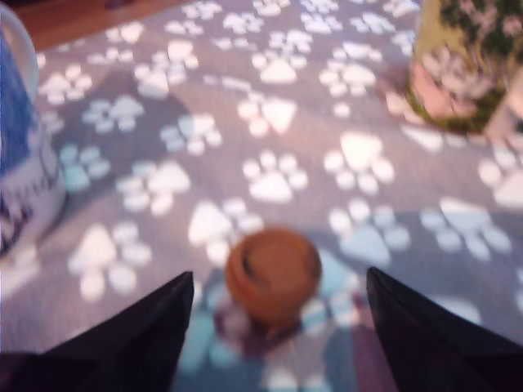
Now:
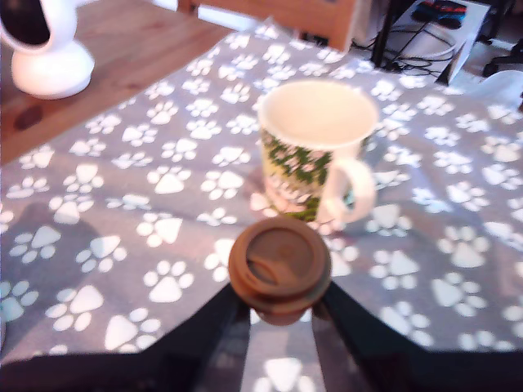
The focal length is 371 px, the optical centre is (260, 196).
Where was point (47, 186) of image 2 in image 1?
[133, 59]
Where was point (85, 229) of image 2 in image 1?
[174, 105]
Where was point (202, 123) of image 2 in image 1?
[319, 19]
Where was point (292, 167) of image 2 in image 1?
[482, 26]
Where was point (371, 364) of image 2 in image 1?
on the gripper
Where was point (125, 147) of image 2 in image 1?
[226, 33]
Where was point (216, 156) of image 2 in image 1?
[337, 51]
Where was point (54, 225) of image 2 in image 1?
[137, 97]
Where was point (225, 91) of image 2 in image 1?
out of view
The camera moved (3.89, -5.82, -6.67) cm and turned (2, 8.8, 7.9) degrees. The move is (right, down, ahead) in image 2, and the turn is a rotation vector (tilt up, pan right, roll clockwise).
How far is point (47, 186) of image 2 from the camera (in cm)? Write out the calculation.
In image 1: (133, 59)
Lens distortion: small
Corrected for the turn = (133, 59) rotated by (-2, -8.8, -7.9) degrees = (49, 88)
Shift in y = 88 − 186 = -98 px
Pixels from centre = 88 − 196 = -108 px
Depth = (focal length × move down − pixels from centre × move ahead) / shift = (371 × (-5.82) − (-108) × (-6.67)) / (-98) = (-2159.22 − 720.36) / (-98) = -2879.58 / (-98) = 29.4 cm
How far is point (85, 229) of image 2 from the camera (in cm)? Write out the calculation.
In image 1: (174, 105)
Lens distortion: small
Corrected for the turn = (174, 105) rotated by (-2, -8.8, -7.9) degrees = (101, 131)
Shift in y = 131 − 229 = -98 px
Pixels from centre = 131 − 196 = -65 px
Depth = (focal length × move down − pixels from centre × move ahead) / shift = (371 × (-5.82) − (-65) × (-6.67)) / (-98) = (-2159.22 − 433.55) / (-98) = -2592.77 / (-98) = 26.5 cm
